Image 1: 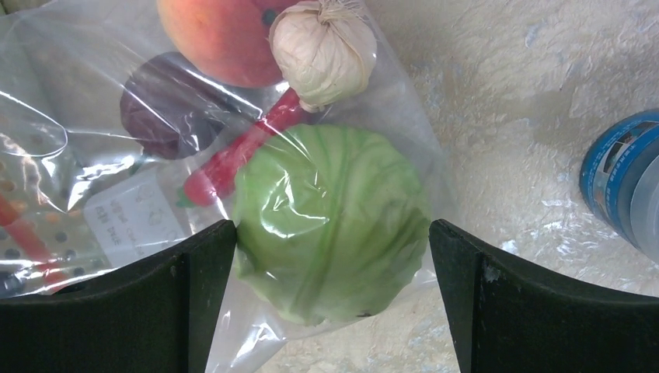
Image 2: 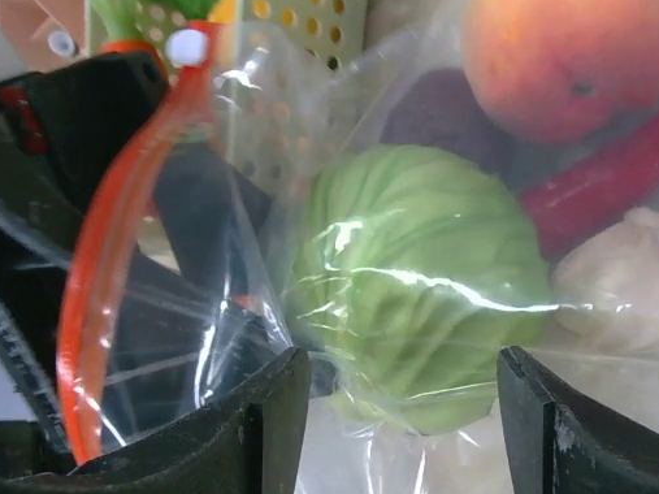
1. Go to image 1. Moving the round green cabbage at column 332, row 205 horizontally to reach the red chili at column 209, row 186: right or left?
left
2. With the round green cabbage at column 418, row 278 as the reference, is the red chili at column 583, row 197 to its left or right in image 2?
right
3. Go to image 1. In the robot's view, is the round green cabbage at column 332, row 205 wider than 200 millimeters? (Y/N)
N
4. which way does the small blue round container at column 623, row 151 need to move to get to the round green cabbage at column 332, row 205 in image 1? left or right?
left
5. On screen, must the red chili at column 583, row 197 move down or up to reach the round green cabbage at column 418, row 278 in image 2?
down
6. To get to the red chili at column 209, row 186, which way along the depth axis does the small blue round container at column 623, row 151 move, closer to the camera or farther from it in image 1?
farther
